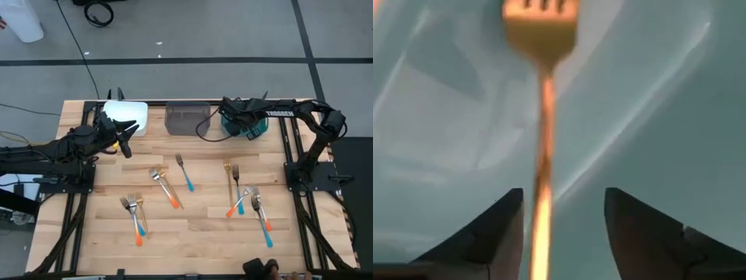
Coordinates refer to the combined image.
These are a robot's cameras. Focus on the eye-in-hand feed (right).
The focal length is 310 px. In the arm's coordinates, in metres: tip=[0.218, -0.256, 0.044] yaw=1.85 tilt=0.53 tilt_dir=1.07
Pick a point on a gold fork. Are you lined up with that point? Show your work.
Gold fork: at (542, 87)
Going straight down, the gripper lands at: (526, 127)
Gap right in the picture ≈ 0.005 m
Gap up in the picture ≈ 0.021 m
Picture right, in the arm's axes = (cos(yaw), sin(yaw)) = (cos(1.85), sin(1.85)) = (-0.276, 0.961)
Picture up, in the arm's axes = (-sin(yaw), cos(yaw)) = (-0.961, -0.276)
Move = gap right × picture right + gap up × picture up = 0.005 × (-0.276, 0.961) + 0.021 × (-0.961, -0.276) = (-0.022, -0.001) m
Target = tip + move = (0.218, -0.256) + (-0.022, -0.001) = (0.196, -0.257) m
Length of the move = √((-0.022)² + (-0.001)²) = 0.022 m
Lined up (within 0.02 m)? 0.022 ≥ 0.02, so no
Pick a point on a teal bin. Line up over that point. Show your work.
Teal bin: at (694, 116)
Going straight down, the gripper lands at: (526, 127)
Gap right in the picture ≈ 0.068 m
Gap up in the picture ≈ 0.006 m
Picture right, in the arm's axes = (cos(yaw), sin(yaw)) = (cos(1.85), sin(1.85)) = (-0.276, 0.961)
Picture up, in the arm's axes = (-sin(yaw), cos(yaw)) = (-0.961, -0.276)
Move = gap right × picture right + gap up × picture up = 0.068 × (-0.276, 0.961) + 0.006 × (-0.961, -0.276) = (-0.025, 0.064) m
Target = tip + move = (0.218, -0.256) + (-0.025, 0.064) = (0.193, -0.192) m
Length of the move = √((-0.025)² + 0.064²) = 0.069 m
Already lined up (within 0.02 m)? 0.069 ≥ 0.02, so no
